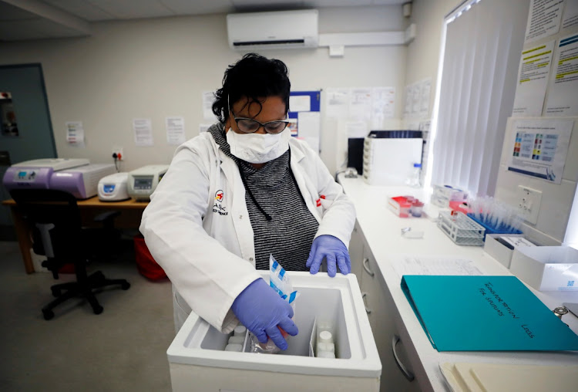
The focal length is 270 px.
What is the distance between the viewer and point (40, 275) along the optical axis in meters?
2.59

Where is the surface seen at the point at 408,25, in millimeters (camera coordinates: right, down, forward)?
(1086, -1547, 2428)

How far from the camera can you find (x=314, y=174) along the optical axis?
114 cm

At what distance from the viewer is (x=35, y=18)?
7.34ft

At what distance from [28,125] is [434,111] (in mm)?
4118

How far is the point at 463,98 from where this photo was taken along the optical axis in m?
1.64

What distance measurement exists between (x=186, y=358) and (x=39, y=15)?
3.04 metres

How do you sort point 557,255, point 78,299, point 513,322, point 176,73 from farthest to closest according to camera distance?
1. point 176,73
2. point 78,299
3. point 557,255
4. point 513,322

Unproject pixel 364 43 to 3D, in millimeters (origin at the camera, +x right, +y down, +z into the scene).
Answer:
(706, -1416, 2492)

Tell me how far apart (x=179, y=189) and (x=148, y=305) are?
1.78 m

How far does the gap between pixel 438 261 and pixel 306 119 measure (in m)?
2.06

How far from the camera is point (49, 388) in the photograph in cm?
146

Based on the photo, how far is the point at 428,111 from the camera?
2.06 m

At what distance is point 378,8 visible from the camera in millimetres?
2434

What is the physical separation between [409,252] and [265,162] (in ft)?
2.21

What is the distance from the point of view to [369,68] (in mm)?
2578

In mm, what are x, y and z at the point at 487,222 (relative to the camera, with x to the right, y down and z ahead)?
(869, 116, 1173)

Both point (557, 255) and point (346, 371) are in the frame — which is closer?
point (346, 371)

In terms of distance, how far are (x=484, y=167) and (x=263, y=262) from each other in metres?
1.33

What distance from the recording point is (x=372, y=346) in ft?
1.61

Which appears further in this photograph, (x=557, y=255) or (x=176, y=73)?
(x=176, y=73)

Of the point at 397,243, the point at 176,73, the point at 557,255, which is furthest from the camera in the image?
the point at 176,73

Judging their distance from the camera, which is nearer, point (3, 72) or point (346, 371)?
point (346, 371)
